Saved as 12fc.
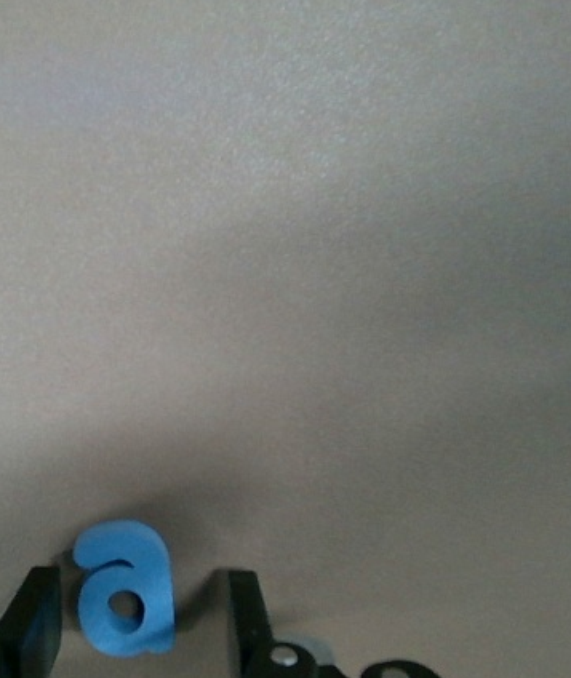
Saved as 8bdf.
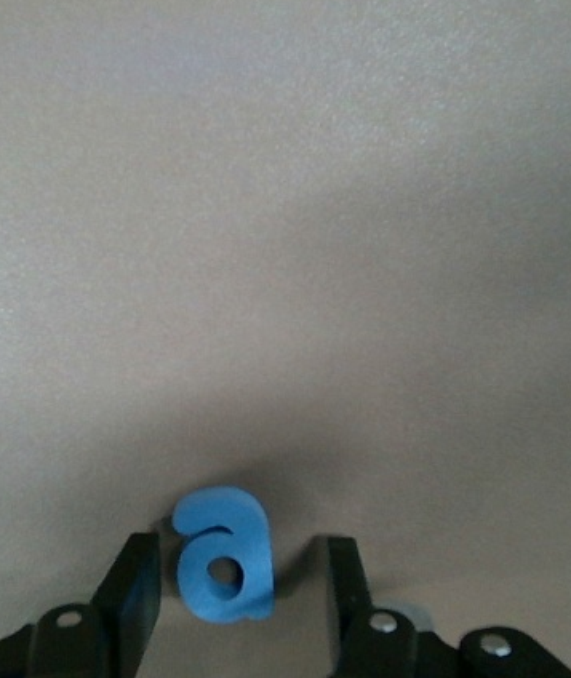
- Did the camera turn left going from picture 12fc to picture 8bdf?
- Yes.
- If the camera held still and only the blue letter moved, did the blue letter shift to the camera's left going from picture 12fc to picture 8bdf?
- No.
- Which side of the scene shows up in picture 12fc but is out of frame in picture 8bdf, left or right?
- Right.
